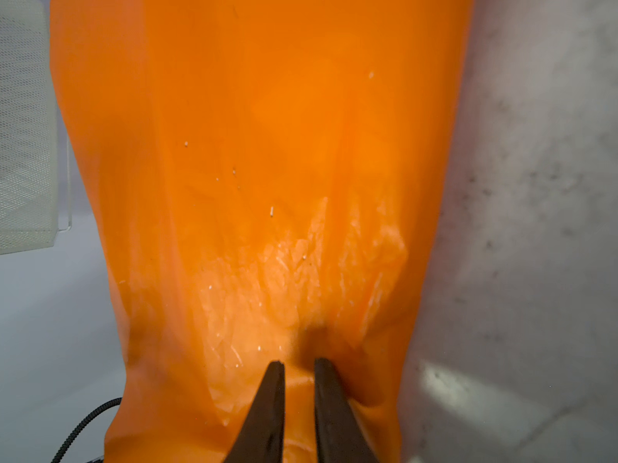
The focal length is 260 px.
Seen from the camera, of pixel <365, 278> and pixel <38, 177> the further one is pixel <38, 177>.
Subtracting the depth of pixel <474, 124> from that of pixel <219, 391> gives 62 millimeters.
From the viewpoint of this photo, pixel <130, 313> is 156 millimeters away.
